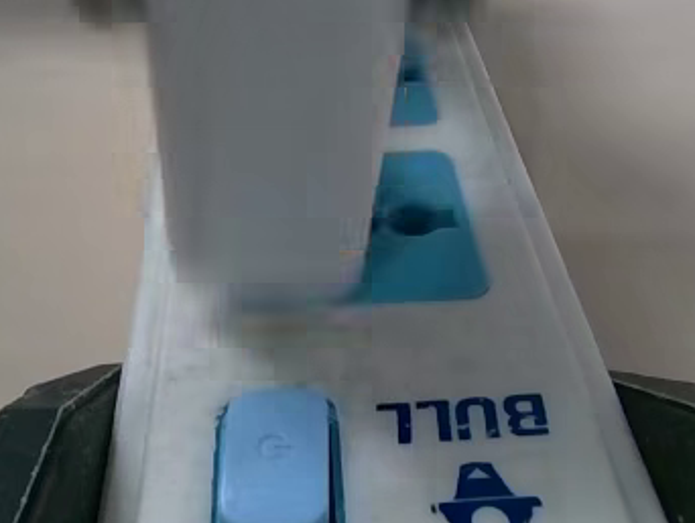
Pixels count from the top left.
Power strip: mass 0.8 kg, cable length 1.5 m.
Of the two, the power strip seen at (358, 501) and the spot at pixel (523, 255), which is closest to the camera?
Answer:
The power strip seen at (358, 501).
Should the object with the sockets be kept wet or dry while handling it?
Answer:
Dry
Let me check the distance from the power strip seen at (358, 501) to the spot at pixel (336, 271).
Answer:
26 mm.
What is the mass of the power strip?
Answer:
0.8 kg
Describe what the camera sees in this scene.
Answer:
A white power strip with blue socket areas and a light blue switch runs away from the camera, with dark blue lettering that appears upside down. A blurry pale block-like object sits over part of the strip. Dark gripper fingers show at the lower left and right, and the background is a plain beige surface.
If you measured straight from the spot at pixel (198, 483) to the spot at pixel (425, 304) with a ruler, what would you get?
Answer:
34 mm.
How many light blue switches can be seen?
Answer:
One
